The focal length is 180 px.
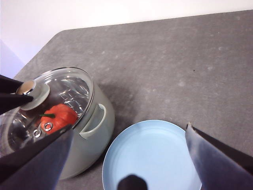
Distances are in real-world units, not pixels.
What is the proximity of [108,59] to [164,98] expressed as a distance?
11.92 inches

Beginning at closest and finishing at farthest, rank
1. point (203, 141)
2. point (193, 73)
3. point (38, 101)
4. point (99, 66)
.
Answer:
point (203, 141)
point (38, 101)
point (193, 73)
point (99, 66)

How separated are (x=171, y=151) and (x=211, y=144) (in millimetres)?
294

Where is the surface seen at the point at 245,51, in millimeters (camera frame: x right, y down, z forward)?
(307, -113, 478)

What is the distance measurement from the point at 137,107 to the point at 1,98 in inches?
11.83

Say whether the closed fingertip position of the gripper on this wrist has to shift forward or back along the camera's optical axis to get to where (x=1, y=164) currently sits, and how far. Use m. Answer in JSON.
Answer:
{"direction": "back", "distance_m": 0.062}

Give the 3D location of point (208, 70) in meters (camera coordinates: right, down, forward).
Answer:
(0.210, -0.063, 0.479)

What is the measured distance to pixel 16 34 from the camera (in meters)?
1.192

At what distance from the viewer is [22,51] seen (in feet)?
4.402

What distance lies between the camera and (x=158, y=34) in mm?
667

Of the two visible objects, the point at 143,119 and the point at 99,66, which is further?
the point at 99,66

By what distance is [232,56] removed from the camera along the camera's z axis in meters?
0.482

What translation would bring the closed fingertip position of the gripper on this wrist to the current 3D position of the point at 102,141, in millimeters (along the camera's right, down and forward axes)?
(-58, 75, 251)

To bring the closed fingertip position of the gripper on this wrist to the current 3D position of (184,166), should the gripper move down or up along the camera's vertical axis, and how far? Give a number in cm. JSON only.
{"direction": "down", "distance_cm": 11.3}

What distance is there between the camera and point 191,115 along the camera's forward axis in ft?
1.355

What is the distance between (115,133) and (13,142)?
22.5cm

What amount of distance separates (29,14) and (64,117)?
884mm

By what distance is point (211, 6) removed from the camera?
625 mm

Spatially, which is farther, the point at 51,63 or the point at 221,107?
the point at 51,63

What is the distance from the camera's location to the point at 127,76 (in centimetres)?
57.6

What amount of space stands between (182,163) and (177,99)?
0.161 m

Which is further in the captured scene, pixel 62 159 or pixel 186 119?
pixel 186 119

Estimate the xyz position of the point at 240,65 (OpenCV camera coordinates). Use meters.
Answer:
(0.281, -0.074, 0.455)

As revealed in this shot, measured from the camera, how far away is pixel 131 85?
0.544 metres

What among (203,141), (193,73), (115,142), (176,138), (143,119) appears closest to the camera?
(203,141)

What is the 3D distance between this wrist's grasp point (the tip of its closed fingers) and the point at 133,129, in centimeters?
29.3

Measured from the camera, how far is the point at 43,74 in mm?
459
